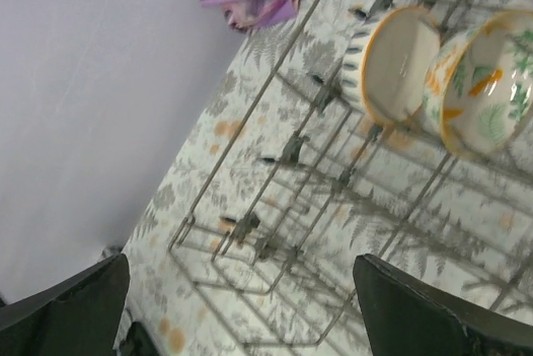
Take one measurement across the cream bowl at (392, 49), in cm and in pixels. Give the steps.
Real span ≈ 10.0 cm
Edges: (370, 114), (406, 7)
Apparent span = √((406 - 370)² + (114 - 7)²) = 113 px
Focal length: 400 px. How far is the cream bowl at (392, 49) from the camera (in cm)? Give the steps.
Distance = focal length × real span / apparent span = 400 × 10.0 / 113 = 35.4 cm
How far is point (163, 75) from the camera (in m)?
0.726
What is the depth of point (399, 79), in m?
0.394
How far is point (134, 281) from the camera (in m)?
0.752
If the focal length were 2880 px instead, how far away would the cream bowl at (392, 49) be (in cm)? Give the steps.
Distance = focal length × real span / apparent span = 2880 × 10.0 / 113 = 254.9 cm
